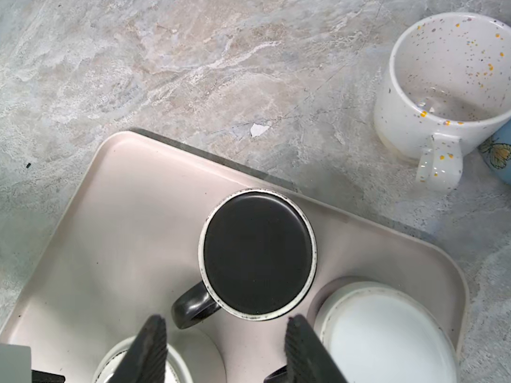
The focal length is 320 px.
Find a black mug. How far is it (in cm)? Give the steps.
Position in the image: (255, 242)
Edge pixels: (198, 249), (307, 291)
Size in pixels = √((307 - 198)² + (291 - 249)²) = 117 px
Real size ≈ 7.4 cm
Distance from the camera = focal length × real size / size in pixels = 320 × 7.4 / 117 = 20.2 cm
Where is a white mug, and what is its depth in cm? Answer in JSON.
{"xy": [459, 82], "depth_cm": 28.8}
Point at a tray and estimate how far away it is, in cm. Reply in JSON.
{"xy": [118, 266], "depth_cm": 33.1}
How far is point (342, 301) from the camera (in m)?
0.182
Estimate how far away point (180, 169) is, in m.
0.353
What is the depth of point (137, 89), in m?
0.415
